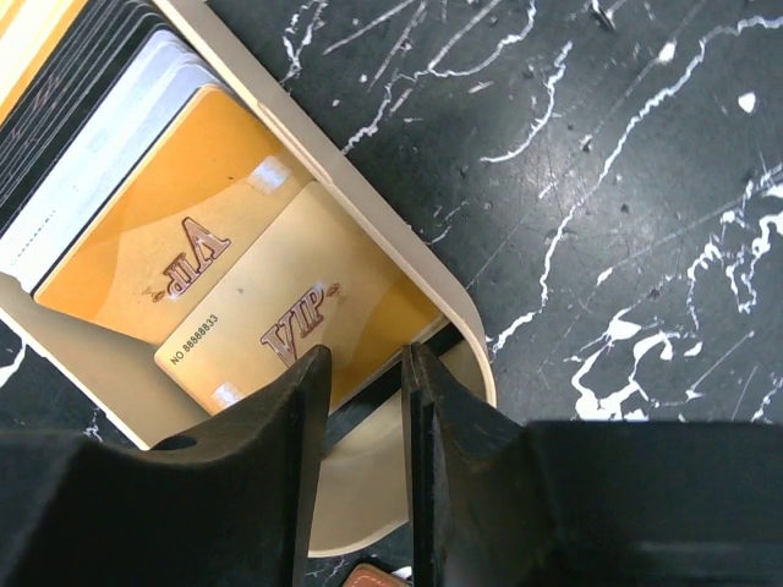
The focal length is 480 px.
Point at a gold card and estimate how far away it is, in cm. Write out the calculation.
Location: (218, 176)
Edge pixels: (120, 187), (221, 275)
Size in pixels = sqrt((221 - 120)**2 + (275 - 187)**2) = 134 px
Physical size ~ 3.7 cm
Distance from the camera = focal length * physical size / size in pixels = 480 * 3.7 / 134 = 13.3 cm
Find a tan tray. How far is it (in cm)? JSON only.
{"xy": [360, 502], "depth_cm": 15.6}
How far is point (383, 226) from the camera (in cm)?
12.4
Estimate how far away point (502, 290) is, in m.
0.16
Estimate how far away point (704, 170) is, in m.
0.14
